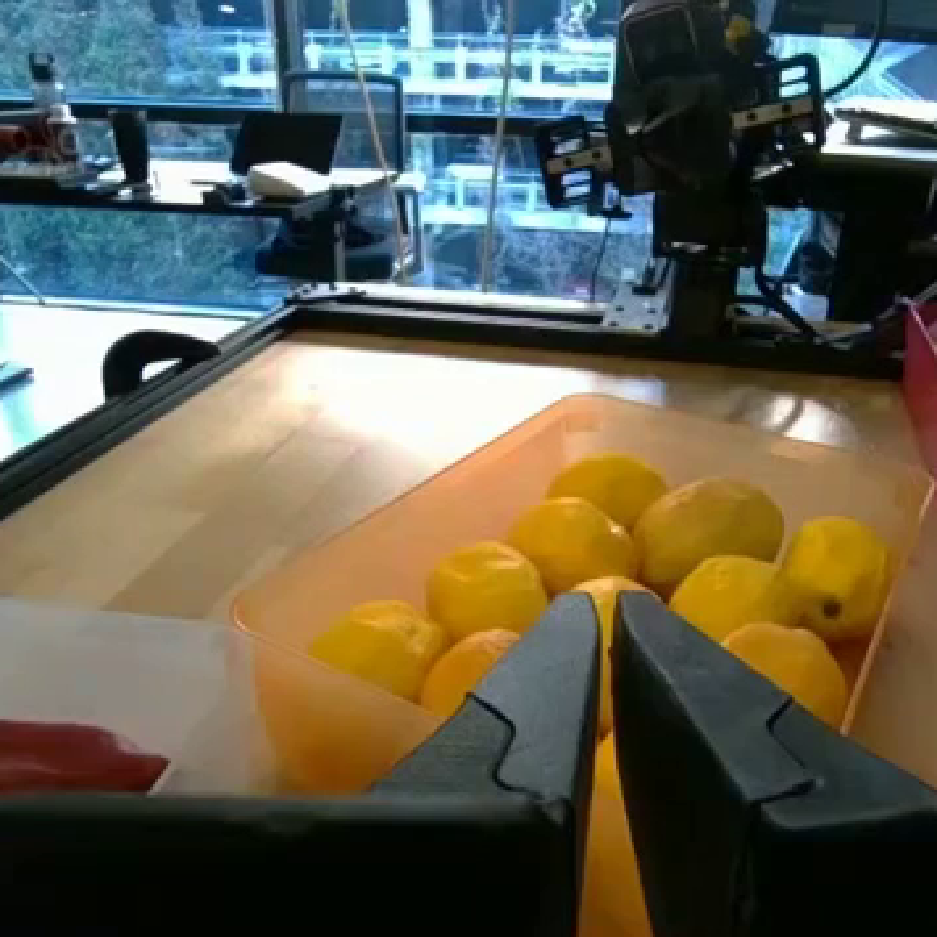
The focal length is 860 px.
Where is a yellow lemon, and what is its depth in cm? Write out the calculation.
Pixel: (785, 654)
Edges: (748, 625), (845, 698)
Apparent size = √((845 − 748)² + (698 − 625)²) = 121 px
Real size ≈ 3.7 cm
Distance from the camera = focal length × real size / apparent size = 860 × 3.7 / 121 = 26.3 cm
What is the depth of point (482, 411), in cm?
61.0
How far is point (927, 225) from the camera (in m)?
0.973
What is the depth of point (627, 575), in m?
0.367
